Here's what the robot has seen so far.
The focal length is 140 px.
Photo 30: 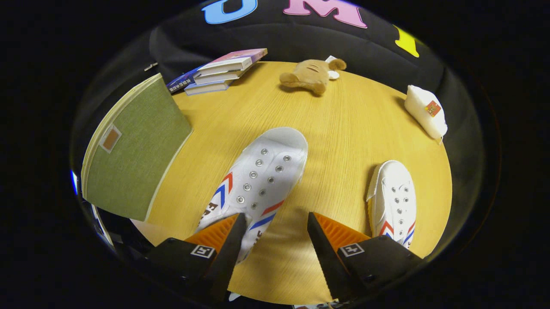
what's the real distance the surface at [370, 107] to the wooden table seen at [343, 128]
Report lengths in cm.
15.0cm.
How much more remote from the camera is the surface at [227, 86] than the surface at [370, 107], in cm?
6.5cm.
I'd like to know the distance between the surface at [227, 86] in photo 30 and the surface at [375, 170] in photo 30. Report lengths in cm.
44.8cm.
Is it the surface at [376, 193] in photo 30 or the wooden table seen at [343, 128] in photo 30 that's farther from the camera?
The wooden table seen at [343, 128] in photo 30.
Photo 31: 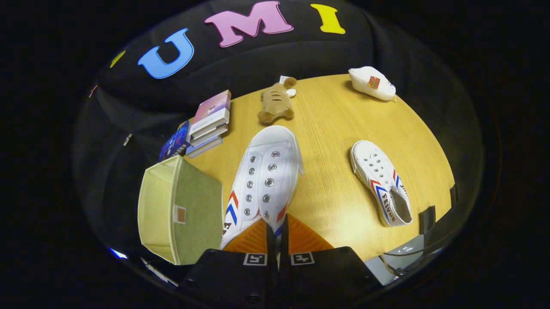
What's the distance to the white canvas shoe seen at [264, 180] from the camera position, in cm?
14.7cm.
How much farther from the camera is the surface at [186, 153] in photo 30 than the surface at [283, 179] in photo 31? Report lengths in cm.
10.1cm.
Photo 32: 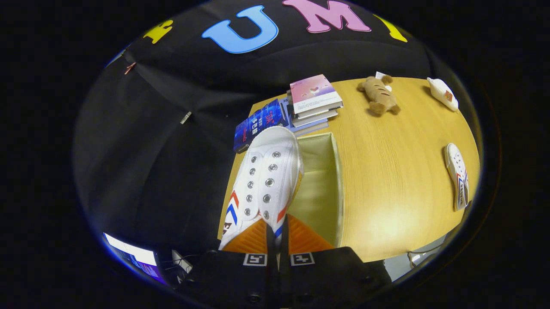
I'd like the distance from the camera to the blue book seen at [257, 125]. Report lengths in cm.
56.2cm.
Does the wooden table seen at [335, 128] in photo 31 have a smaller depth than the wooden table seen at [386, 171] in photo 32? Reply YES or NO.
NO.
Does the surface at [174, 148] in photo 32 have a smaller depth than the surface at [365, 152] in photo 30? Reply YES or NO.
NO.
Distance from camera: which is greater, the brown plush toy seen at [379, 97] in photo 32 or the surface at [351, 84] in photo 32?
The surface at [351, 84] in photo 32.
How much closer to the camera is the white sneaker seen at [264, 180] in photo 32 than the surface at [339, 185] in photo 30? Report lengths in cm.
4.8cm.
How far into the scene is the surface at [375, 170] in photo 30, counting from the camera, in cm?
18.2cm.
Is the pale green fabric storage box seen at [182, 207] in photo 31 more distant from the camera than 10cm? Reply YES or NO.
YES.
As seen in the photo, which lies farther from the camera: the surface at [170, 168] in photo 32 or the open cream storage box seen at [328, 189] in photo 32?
The surface at [170, 168] in photo 32.
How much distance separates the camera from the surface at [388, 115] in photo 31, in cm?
34.5cm.
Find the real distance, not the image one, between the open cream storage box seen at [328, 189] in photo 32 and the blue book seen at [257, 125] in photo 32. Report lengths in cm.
40.0cm.
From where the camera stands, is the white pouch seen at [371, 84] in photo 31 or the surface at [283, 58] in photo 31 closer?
The white pouch seen at [371, 84] in photo 31.
